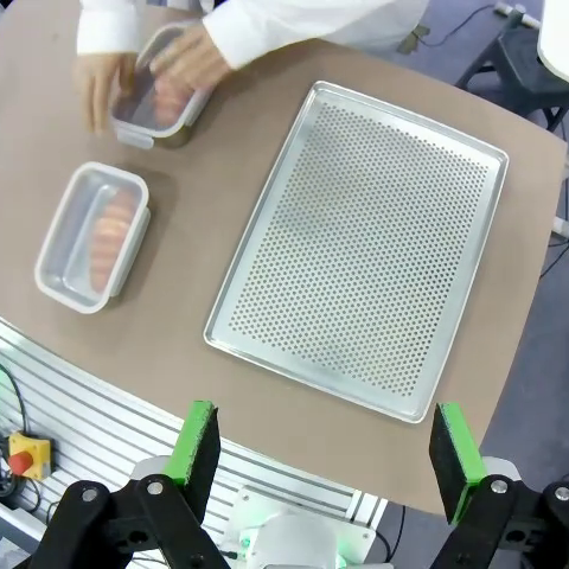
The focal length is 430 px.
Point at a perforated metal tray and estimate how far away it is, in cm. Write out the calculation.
Pixel: (362, 243)
Edge pixels: (255, 208), (470, 291)
Size in pixels = sqrt((470 - 255)^2 + (291 - 208)^2) = 230 px
Real size ≈ 31.1 cm
Distance from the camera = focal length * real size / size in pixels = 430 * 31.1 / 230 = 58.1 cm
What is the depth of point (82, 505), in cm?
7.9
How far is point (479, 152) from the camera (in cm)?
58.2
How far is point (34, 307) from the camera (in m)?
0.550
